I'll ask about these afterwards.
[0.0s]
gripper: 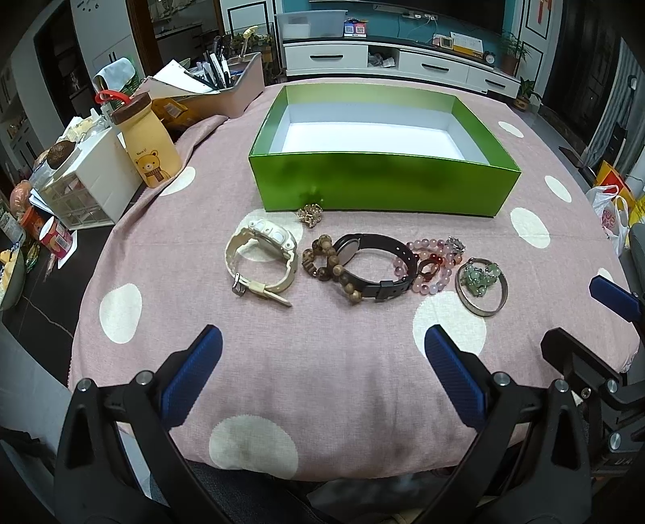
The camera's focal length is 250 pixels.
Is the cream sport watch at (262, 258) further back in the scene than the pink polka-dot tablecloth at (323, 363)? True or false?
true
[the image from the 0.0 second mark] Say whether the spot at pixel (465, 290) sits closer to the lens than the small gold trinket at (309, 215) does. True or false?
true
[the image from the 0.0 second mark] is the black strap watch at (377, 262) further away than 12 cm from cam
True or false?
true
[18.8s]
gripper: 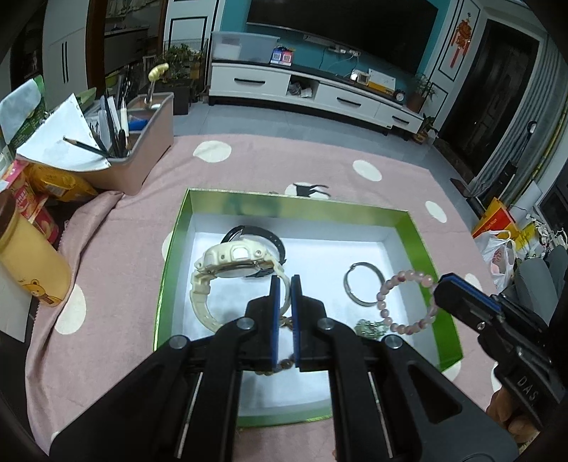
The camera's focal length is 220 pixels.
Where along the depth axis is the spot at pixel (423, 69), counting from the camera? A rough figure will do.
147 cm
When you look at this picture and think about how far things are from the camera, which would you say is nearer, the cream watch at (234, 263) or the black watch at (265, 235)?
the cream watch
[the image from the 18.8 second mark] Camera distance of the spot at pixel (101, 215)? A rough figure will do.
22 cm
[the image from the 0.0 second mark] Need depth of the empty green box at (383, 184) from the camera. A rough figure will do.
22 cm
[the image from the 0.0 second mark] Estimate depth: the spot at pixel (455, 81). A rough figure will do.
140 cm
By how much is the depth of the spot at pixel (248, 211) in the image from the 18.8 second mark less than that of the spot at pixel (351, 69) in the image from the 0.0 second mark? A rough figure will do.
120 cm
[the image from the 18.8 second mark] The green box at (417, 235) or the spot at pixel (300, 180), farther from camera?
the spot at pixel (300, 180)
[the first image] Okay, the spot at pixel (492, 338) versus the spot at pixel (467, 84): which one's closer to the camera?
the spot at pixel (492, 338)
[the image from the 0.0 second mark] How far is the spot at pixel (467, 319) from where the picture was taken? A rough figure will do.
19 cm
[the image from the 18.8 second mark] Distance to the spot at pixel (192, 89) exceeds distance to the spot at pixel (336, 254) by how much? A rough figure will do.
105 cm
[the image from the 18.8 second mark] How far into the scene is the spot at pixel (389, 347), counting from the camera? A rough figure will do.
6 cm
